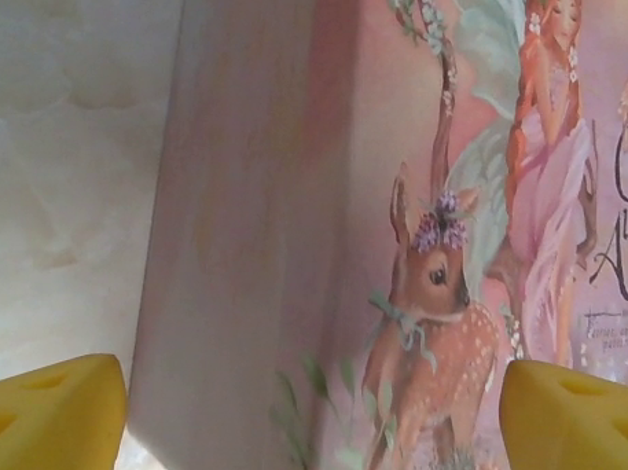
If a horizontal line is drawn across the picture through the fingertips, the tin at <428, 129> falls above it.
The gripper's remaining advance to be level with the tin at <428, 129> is 39 millimetres.
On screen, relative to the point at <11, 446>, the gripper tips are higher.
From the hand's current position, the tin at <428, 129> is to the right.
